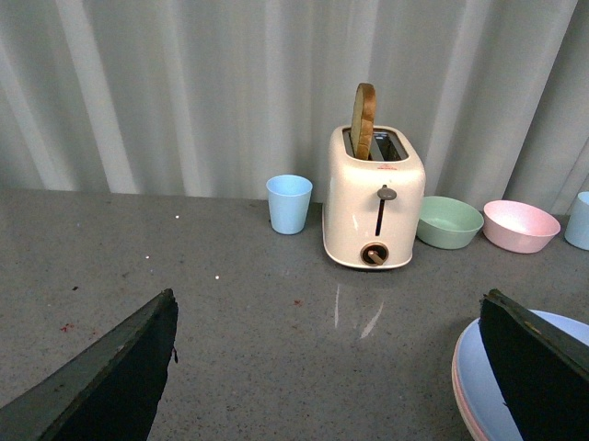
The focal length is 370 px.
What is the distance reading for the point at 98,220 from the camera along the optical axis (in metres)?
0.663

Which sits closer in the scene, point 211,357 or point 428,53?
point 211,357

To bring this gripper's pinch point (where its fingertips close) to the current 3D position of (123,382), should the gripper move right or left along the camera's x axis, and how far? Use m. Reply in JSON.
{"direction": "left", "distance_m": 0.043}

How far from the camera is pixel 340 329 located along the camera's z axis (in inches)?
18.17

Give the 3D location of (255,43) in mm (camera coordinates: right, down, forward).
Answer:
(-63, -298, 596)

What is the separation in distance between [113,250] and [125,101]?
0.275 meters

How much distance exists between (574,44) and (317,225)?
1.649ft

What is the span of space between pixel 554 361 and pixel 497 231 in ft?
2.057

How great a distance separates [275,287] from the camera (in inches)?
20.73

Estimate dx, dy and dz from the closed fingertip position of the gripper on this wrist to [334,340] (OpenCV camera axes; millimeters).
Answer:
(40, 118, 345)

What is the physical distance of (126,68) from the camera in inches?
25.04

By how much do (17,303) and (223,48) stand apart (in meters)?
0.490

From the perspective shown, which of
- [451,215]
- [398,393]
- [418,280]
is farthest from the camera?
[451,215]

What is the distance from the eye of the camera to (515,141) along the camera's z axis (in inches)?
25.56

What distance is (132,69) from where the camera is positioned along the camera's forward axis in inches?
25.15

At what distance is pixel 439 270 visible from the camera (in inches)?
22.51

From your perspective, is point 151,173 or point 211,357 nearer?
point 211,357

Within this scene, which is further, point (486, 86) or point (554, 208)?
point (554, 208)

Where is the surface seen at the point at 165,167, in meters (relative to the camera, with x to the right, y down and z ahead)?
(-0.261, -0.118, 0.741)

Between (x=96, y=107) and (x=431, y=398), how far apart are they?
68.7 centimetres

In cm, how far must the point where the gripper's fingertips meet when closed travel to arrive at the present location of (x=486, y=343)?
4.4

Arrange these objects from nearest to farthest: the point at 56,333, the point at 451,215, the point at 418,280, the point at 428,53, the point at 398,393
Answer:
1. the point at 398,393
2. the point at 56,333
3. the point at 418,280
4. the point at 428,53
5. the point at 451,215

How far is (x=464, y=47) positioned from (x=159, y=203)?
2.005ft

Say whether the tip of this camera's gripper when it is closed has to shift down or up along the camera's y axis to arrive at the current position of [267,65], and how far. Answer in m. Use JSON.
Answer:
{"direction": "up", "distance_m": 0.288}

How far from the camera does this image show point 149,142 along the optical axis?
0.716 m

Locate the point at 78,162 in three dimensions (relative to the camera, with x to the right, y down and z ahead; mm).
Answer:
(-442, -131, 748)

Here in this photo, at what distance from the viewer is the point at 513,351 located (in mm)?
85
